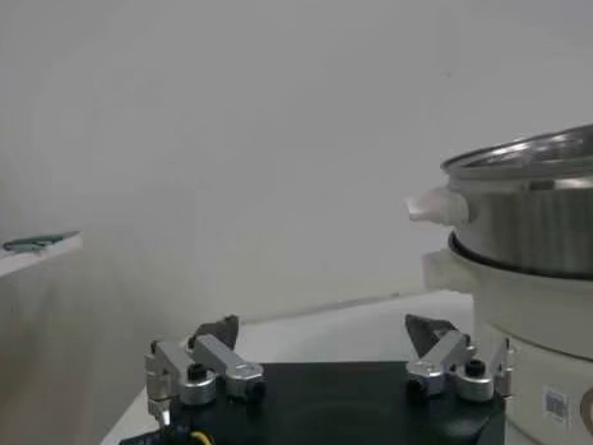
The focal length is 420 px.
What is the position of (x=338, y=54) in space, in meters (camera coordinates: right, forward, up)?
(0.063, 0.635, 0.253)

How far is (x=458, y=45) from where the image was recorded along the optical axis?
0.612m

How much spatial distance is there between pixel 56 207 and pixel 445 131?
0.663m

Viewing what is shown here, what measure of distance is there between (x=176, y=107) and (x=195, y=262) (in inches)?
10.10

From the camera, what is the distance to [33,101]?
70.7 centimetres

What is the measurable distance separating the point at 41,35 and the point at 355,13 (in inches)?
20.01

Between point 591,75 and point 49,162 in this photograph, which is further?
point 49,162

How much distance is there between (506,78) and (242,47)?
396 mm

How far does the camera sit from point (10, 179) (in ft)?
2.415

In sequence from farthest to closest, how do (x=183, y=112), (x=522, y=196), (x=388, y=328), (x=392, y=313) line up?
1. (x=183, y=112)
2. (x=392, y=313)
3. (x=388, y=328)
4. (x=522, y=196)

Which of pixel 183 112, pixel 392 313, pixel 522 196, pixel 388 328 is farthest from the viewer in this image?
pixel 183 112

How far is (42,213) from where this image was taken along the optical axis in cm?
74.0

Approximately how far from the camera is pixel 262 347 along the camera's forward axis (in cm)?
60.8

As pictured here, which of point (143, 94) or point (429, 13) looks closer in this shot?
point (429, 13)

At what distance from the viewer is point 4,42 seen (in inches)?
27.39

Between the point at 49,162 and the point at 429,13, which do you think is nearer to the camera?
the point at 429,13

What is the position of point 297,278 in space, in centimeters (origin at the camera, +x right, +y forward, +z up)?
(0.2, 70.4, -9.4)

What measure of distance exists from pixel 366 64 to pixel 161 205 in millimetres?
401

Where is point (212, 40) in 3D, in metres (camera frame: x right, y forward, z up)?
(-0.131, 0.656, 0.283)

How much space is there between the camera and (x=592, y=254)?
0.797 ft

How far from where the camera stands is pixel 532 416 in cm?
30.4

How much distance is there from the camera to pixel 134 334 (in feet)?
2.491

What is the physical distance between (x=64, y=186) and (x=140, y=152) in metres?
0.156
